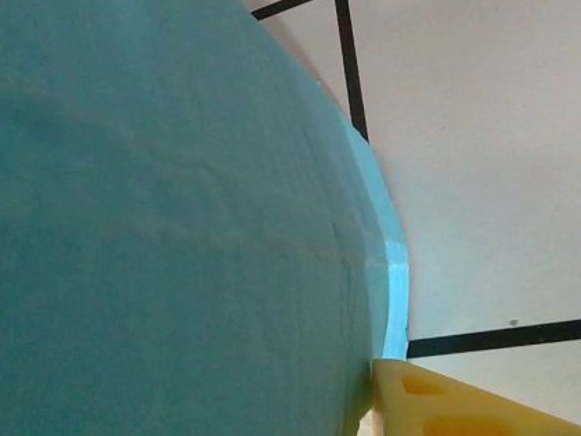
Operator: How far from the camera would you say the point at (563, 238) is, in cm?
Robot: The point at (563, 238) sits about 11.3 centimeters away.
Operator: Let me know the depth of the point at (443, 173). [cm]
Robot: It's about 12.8 centimeters away.
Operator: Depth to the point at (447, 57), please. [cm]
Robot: Estimated at 13.1 centimeters.
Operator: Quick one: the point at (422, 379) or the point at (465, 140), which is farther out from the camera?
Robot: Farther: the point at (465, 140)
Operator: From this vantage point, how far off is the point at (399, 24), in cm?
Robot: About 13.9 centimeters from the camera.
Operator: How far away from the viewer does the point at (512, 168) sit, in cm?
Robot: Maybe 12.0 centimeters.
